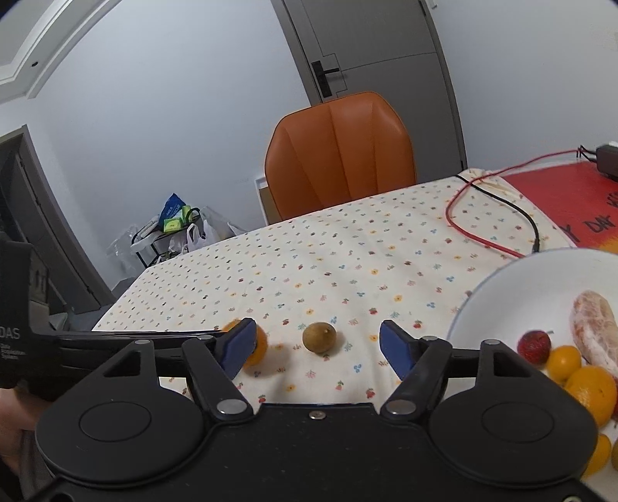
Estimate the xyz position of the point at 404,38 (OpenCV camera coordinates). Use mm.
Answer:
(518, -1298, 1315)

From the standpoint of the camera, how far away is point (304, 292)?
0.314 meters

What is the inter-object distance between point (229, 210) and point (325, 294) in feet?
6.134

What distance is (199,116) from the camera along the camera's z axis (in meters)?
1.652

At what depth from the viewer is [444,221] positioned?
333mm

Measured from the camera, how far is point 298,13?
1.268 metres

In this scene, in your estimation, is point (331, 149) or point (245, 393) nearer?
point (245, 393)

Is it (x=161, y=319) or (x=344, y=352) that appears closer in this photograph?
(x=344, y=352)

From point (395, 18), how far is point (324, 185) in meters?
1.291

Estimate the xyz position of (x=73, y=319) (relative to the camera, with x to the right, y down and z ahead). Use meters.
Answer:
(-2.876, 0.765, 2.418)

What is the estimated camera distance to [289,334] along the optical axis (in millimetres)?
266

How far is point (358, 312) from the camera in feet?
0.837

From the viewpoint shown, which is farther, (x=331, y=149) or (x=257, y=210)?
(x=257, y=210)

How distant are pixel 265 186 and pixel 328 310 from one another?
66.72 inches

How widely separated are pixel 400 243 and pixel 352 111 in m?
0.681

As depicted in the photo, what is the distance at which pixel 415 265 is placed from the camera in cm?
28.6

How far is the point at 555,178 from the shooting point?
0.331 m

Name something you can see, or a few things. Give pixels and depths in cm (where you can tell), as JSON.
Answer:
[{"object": "orange", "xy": [258, 348]}, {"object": "kiwi", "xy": [319, 338], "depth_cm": 22.5}, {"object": "white plate", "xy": [498, 294], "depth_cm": 17.6}]
